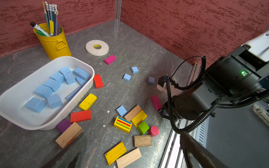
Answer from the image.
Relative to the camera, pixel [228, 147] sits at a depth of 38.7 centimetres.
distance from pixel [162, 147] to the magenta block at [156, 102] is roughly 15.5 centimetres
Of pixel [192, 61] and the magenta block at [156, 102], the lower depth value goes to the magenta block at [156, 102].
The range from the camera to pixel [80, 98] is 33.5 centimetres.
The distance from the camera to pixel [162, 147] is 33.2 centimetres.
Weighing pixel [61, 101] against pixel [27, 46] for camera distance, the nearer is pixel [61, 101].
